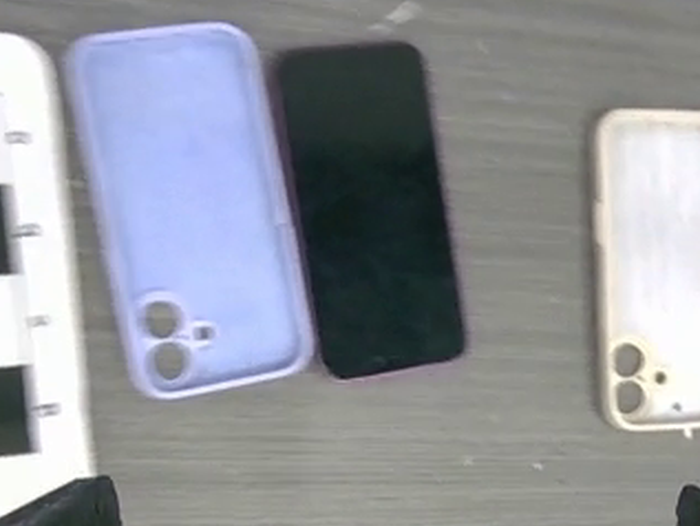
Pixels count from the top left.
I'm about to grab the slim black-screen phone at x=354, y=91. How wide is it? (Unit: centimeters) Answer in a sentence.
The span of the slim black-screen phone at x=354, y=91 from edge to edge is 6.4 cm.
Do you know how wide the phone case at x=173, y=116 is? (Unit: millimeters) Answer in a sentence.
A grasp on the phone case at x=173, y=116 requires a jaw opening of about 80 mm.
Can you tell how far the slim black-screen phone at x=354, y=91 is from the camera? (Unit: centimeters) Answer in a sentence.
The slim black-screen phone at x=354, y=91 has a depth from the camera of 42.0 cm.
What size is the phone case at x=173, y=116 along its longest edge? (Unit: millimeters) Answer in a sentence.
A ruler laid along the phone case at x=173, y=116 would read about 154 mm.
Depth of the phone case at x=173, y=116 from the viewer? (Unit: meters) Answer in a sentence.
The distance from the camera to the phone case at x=173, y=116 is 0.403 m.
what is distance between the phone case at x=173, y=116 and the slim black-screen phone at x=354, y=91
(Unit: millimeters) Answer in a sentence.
The vector from the phone case at x=173, y=116 to the slim black-screen phone at x=354, y=91 has a length of 79 mm.
